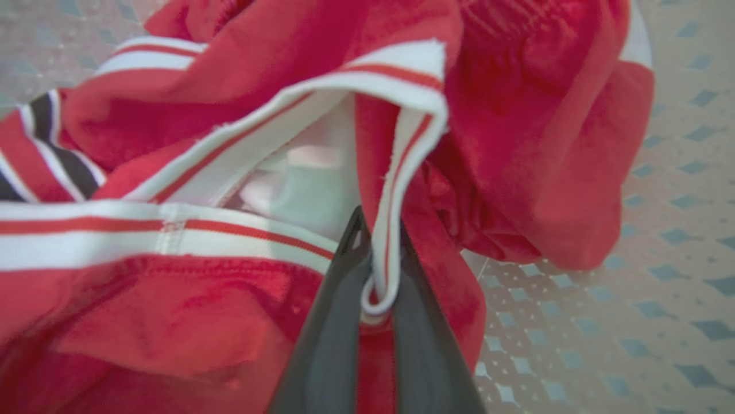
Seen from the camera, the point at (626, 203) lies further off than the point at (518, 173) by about 2 centimetres.
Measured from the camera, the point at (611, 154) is 8 centimetres away.
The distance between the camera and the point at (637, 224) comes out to 10 centimetres.
